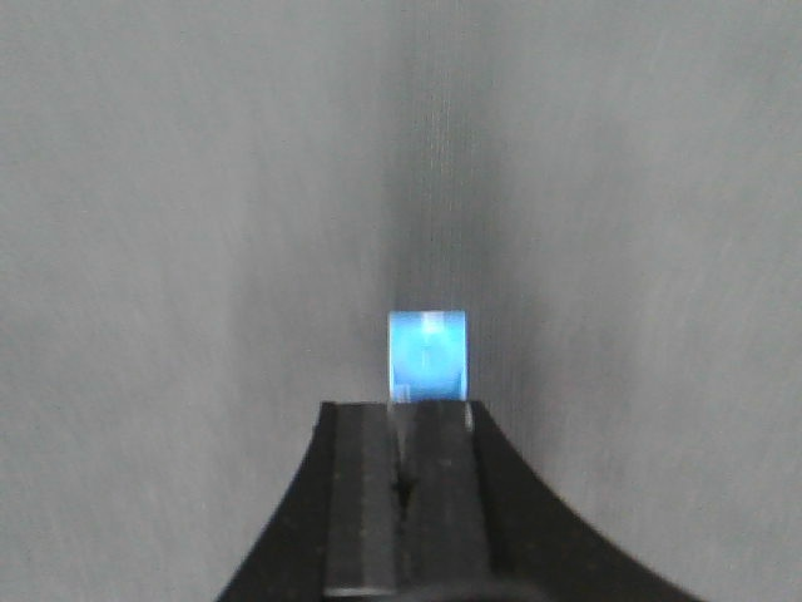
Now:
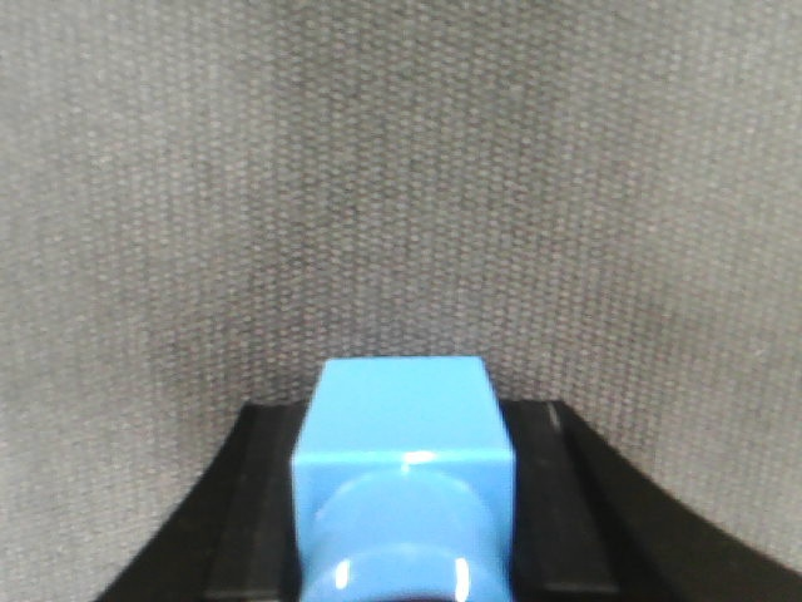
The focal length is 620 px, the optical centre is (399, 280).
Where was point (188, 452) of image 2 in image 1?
[352, 363]
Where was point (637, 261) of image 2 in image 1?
[537, 286]
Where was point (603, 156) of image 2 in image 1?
[521, 246]
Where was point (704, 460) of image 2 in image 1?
[574, 374]
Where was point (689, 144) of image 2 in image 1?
[553, 242]
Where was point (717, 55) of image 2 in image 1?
[559, 212]
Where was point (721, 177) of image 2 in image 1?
[566, 254]
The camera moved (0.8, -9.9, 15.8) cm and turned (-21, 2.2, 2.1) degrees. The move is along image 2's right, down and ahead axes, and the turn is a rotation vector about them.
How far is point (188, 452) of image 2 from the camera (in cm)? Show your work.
Match in image 1: (352, 363)
Lens distortion: small
Without the rotation = (352, 363) rotated by (21, -2.2, -2.1) degrees = (326, 135)
Disparity in y = 135 - 452 = -317 px
Pixels from centre = 135 - 280 = -145 px
Depth = (focal length * move down - pixels from centre * move ahead) / disparity = (620 * (-9.9) - (-145) * 15.8) / (-317) = (-6138 - (-2291)) / (-317) = -3847 / (-317) = 12.1 cm
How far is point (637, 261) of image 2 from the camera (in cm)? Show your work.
Match in image 1: (537, 286)
Lens distortion: small
Without the rotation = (537, 286) rotated by (21, -2.2, -2.1) degrees = (516, 45)
Disparity in y = 45 - 261 = -216 px
Pixels from centre = 45 - 280 = -235 px
Depth = (focal length * move down - pixels from centre * move ahead) / disparity = (620 * (-9.9) - (-235) * 15.8) / (-216) = (-6138 - (-3713)) / (-216) = -2425 / (-216) = 11.2 cm
